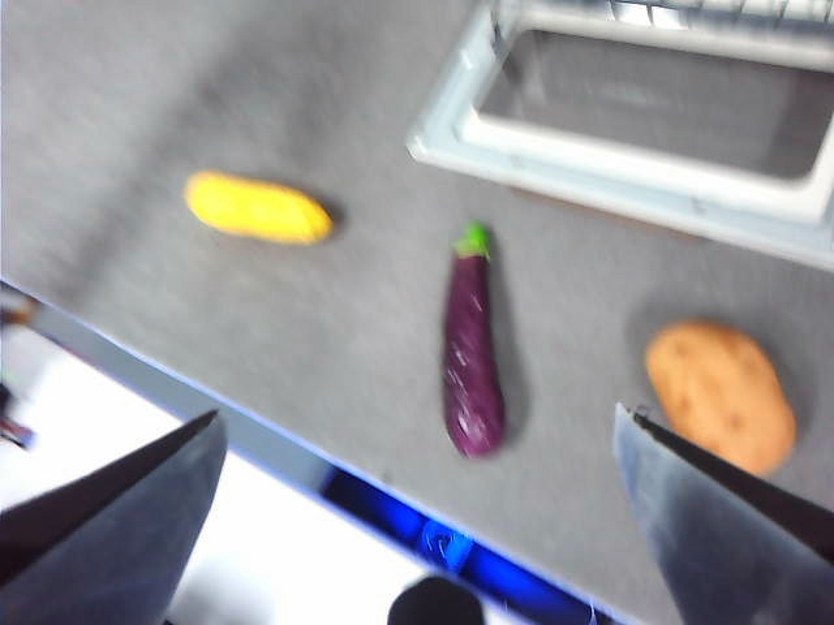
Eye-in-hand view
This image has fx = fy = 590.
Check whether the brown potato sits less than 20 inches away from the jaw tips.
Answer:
Yes
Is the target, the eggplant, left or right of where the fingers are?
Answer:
Right
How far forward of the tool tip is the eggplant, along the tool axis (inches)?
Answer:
9.2 inches
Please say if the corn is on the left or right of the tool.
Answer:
Left
